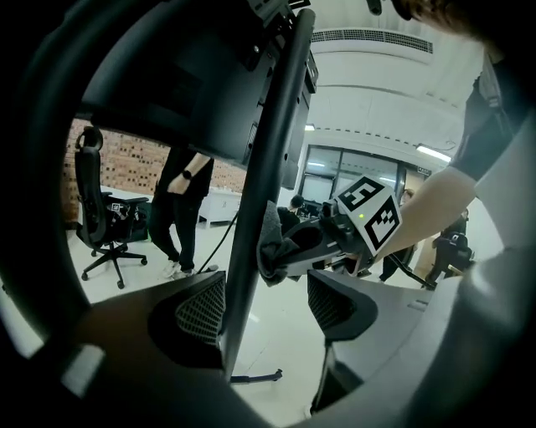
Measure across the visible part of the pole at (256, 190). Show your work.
Physical size ≈ 4.3 cm
Edge pixels: (244, 188), (277, 195)
Size in the image = √((277 - 244)² + (195 - 188)²) = 34 px
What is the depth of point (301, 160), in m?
3.492
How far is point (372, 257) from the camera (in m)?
0.127
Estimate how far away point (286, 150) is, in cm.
15.3
